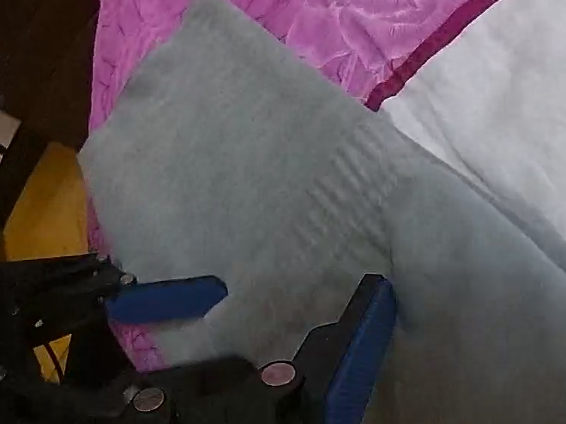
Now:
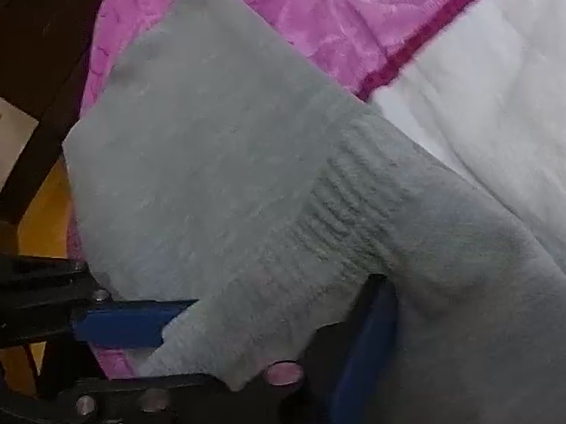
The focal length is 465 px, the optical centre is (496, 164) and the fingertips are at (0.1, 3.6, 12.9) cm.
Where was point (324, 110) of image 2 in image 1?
[335, 117]
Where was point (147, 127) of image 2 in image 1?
[166, 138]
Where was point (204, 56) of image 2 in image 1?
[219, 69]
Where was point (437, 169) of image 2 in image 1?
[436, 167]
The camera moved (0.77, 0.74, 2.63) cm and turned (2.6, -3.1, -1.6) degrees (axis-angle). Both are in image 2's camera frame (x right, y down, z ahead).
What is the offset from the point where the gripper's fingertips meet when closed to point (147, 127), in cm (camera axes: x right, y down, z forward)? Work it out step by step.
In image 1: (166, 138)
Lens distortion: too large to triangulate
Depth by eye ≈ 16.3 cm
Right of the camera ≈ -15.5 cm
Down from the camera ≈ -1.7 cm
Offset = (right, down, depth) - fingertips = (-15.5, -1.7, 16.3) - (0.1, 3.6, 12.9) = (-15.6, -5.3, 3.4) cm
Would the fingertips close on that exact spot? no
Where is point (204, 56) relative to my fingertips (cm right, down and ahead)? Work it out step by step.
In image 1: (219, 69)
Lens distortion: too large to triangulate
Depth by eye ≈ 16.3 cm
Right of the camera ≈ -12.2 cm
Down from the camera ≈ -4.6 cm
Offset = (right, down, depth) - fingertips = (-12.2, -4.6, 16.3) - (0.1, 3.6, 12.9) = (-12.3, -8.2, 3.4) cm
Would the fingertips close on that exact spot? no
